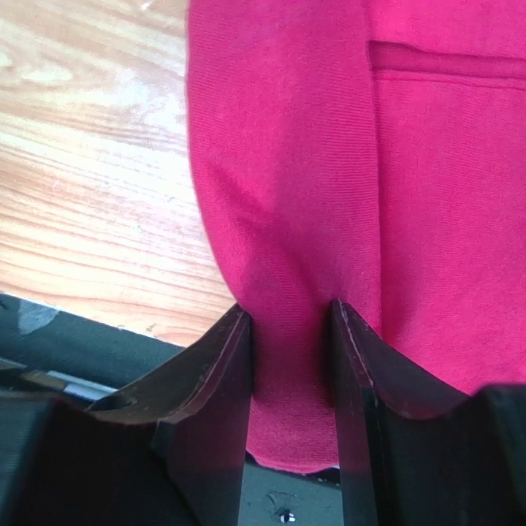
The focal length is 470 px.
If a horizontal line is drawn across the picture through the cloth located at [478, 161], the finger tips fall below it.
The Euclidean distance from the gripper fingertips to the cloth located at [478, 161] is 8 centimeters.
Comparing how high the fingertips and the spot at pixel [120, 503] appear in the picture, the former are higher.
